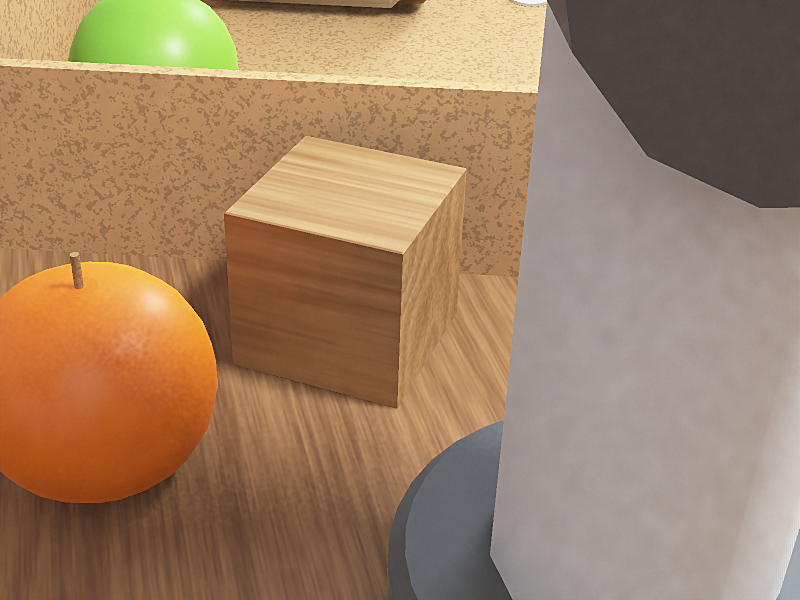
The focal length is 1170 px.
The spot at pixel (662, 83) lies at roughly 0.159m from the camera.
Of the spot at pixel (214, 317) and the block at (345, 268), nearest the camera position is the block at (345, 268).
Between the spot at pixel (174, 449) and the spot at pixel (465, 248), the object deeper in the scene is the spot at pixel (465, 248).
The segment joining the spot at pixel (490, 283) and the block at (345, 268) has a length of 0.099m.
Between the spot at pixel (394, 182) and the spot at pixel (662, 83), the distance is 0.222m.
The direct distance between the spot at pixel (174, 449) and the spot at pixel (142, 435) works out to 0.013m.
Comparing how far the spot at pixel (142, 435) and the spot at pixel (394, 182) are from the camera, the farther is the spot at pixel (394, 182).
